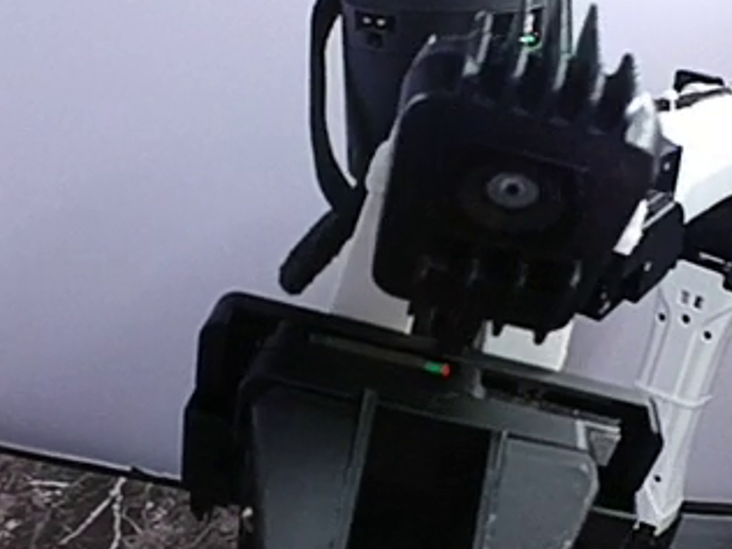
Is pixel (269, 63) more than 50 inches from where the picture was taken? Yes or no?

No

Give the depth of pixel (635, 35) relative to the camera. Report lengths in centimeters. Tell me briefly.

The distance from the camera to pixel (635, 35) is 65.2 centimeters.

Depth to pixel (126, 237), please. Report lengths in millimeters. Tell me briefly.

From the viewpoint of this photo, pixel (126, 237) is 761 millimeters away.

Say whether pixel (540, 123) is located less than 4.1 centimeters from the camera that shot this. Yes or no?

No

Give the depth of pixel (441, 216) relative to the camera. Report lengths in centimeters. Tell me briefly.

Measured from the camera, pixel (441, 216) is 11.8 centimeters away.

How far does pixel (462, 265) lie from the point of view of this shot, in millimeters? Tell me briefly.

Looking through the camera, pixel (462, 265) is about 124 millimeters away.

